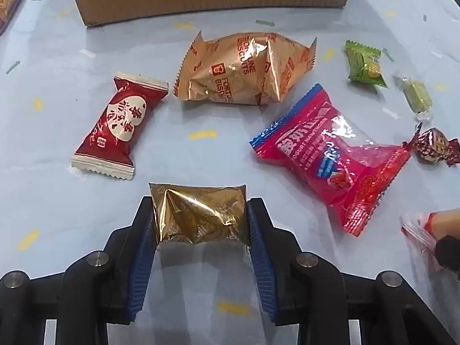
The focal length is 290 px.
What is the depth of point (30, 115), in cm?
17.2
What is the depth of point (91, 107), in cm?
17.4
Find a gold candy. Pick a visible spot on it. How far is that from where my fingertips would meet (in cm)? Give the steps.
Where the fingertips would meet: pixel (201, 207), depth: about 13.1 cm
Gold candy: pixel (198, 212), depth: about 10.6 cm
Ahead = object depth - fingertip depth = 10.6 - 13.1 = -2.5 cm
Right of the fingertips: about -0.1 cm
Down from the fingertips: about -0.4 cm
Distance = sqrt(ahead^2 + right^2 + down^2) = sqrt((-2.5)^2 + (-0.1)^2 + (-0.4)^2) = 2.5 cm
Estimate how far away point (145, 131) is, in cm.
16.5
